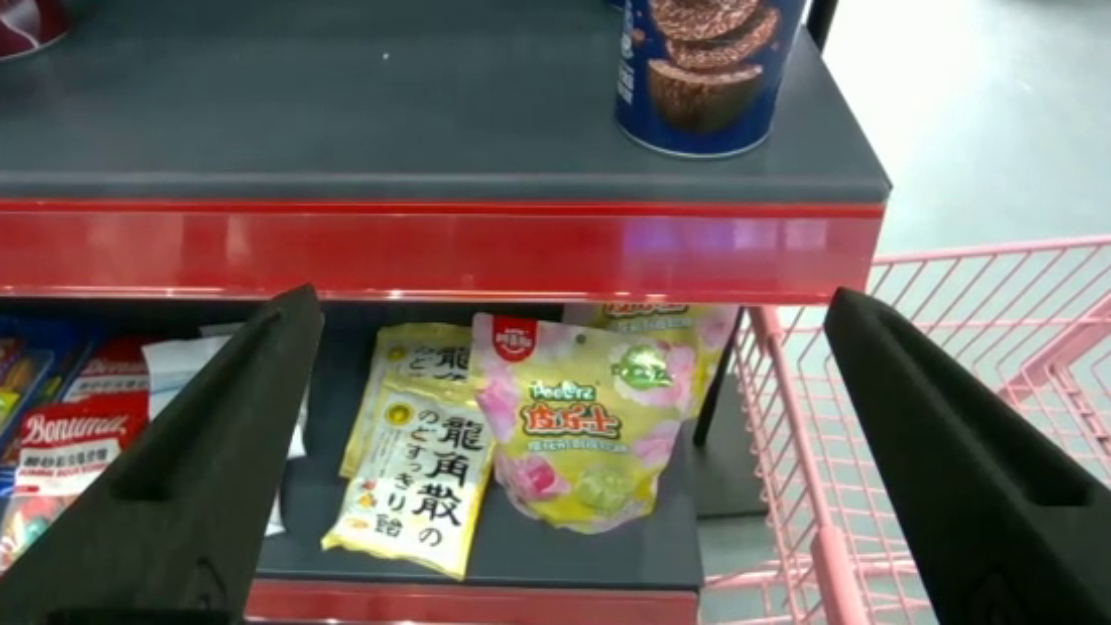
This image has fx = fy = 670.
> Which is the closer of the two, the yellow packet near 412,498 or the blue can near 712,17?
blue can
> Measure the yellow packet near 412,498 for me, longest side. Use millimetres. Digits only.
175
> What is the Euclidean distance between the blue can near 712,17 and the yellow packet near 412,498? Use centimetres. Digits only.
47.7
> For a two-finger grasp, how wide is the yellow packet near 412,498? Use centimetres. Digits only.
11.5
